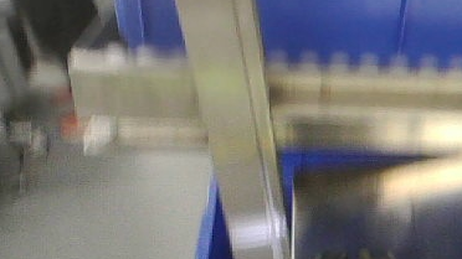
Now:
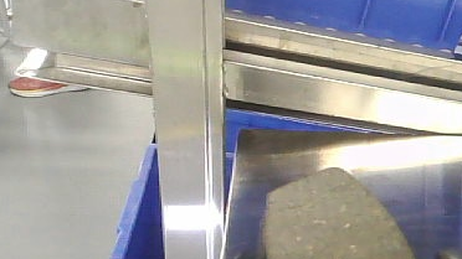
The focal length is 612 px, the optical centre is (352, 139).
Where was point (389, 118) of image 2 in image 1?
[439, 141]
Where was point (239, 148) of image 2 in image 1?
[295, 186]
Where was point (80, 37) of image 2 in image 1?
[137, 105]
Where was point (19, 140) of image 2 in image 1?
[93, 173]
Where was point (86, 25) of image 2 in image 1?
[141, 94]
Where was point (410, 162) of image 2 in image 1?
out of view
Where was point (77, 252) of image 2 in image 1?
out of view
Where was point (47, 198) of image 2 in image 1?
[126, 227]
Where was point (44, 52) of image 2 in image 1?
[107, 121]
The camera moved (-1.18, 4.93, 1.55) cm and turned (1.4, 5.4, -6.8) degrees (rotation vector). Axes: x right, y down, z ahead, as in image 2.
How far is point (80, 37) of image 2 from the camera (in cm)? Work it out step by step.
Match in image 1: (137, 105)
Lens distortion: small
Without the rotation = (137, 105) rotated by (-1.4, -5.4, 6.8) degrees = (75, 89)
Shift in y = 89 - 37 = 52 px
Pixels from centre = 89 - 139 = -50 px
Depth = (focal length × move down - pixels from centre × move ahead) / shift = (612 × 4.93 - (-50) × 1.55) / 52 = (3017.16 - (-77.5)) / 52 = 3094.66 / 52 = 59.5 cm
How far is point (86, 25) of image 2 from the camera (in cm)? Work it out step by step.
Match in image 1: (141, 94)
Lens distortion: small
Without the rotation = (141, 94) rotated by (-1.4, -5.4, 6.8) degrees = (81, 79)
Shift in y = 79 - 25 = 54 px
Pixels from centre = 79 - 139 = -60 px
Depth = (focal length × move down - pixels from centre × move ahead) / shift = (612 × 4.93 - (-60) × 1.55) / 54 = (3017.16 - (-93)) / 54 = 3110.16 / 54 = 57.6 cm
